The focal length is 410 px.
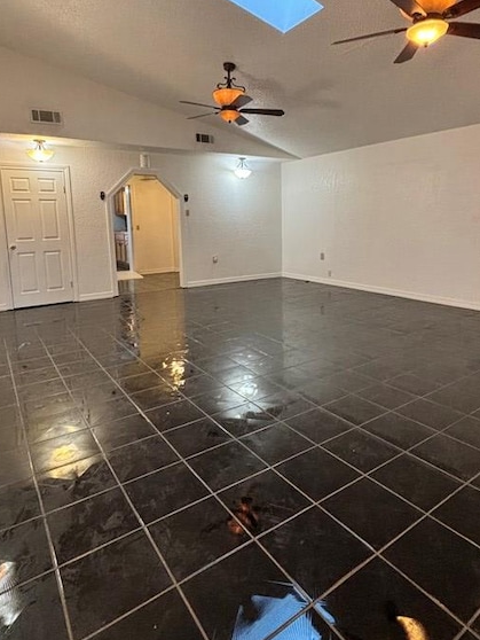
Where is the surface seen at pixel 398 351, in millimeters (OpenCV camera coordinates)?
(1479, 261, 3807)

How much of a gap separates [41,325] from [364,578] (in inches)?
182

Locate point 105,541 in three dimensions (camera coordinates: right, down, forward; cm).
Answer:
(-53, 87, 180)

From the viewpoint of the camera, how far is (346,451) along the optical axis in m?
2.32

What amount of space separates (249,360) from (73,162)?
4.35 m

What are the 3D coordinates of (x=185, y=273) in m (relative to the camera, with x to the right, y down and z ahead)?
(-0.97, -0.89, 7.33)

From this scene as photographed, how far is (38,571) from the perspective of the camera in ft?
5.50

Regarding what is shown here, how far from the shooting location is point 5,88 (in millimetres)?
4752

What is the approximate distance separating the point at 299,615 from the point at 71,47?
5465 millimetres

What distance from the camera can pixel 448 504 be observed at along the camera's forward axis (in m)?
1.90

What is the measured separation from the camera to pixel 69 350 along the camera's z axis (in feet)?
13.6

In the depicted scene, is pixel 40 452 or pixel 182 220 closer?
pixel 40 452

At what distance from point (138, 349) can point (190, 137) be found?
12.2 feet

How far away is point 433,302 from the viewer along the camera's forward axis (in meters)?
5.73

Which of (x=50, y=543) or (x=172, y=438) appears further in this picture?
(x=172, y=438)

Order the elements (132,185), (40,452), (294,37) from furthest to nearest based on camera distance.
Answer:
(132,185)
(294,37)
(40,452)

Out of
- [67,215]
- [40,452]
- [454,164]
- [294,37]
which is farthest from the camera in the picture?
[67,215]

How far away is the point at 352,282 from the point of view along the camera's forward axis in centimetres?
696

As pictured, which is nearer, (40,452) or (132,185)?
(40,452)

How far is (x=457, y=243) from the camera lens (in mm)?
5301

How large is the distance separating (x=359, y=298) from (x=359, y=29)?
371 centimetres

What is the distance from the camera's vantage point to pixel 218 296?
6.57 meters

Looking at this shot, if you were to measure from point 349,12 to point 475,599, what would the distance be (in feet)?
12.5
